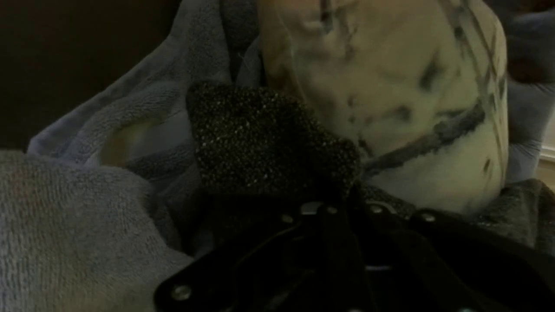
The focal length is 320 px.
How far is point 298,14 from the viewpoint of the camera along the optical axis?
0.681 feet

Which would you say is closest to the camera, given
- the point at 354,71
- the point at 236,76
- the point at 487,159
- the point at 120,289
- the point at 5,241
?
the point at 5,241

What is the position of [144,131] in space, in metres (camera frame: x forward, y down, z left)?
(0.250, -0.021, 0.106)

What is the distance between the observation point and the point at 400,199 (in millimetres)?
226

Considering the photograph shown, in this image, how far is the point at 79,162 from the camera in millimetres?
201

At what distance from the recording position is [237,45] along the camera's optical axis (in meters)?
0.334

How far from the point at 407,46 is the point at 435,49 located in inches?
0.89

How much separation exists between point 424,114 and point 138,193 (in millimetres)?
191

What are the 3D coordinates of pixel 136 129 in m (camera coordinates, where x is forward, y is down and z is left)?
(0.245, -0.022, 0.110)

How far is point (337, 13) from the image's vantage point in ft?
0.674

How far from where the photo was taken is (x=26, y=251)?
133 millimetres

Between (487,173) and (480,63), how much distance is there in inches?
3.30

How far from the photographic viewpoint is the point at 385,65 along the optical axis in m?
0.211

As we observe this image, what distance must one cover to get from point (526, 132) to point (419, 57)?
33.67 inches

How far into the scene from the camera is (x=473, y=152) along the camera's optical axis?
232 millimetres

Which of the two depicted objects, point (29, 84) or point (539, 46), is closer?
point (29, 84)

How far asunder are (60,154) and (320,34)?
188 millimetres

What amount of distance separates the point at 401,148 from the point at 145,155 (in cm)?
18.9

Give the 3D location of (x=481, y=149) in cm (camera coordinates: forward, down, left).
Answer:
(23.6, -0.6, -14.9)

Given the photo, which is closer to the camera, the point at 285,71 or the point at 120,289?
the point at 120,289

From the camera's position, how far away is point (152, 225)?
18.4cm

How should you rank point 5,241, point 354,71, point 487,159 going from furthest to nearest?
1. point 487,159
2. point 354,71
3. point 5,241

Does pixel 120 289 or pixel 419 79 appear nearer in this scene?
pixel 120 289
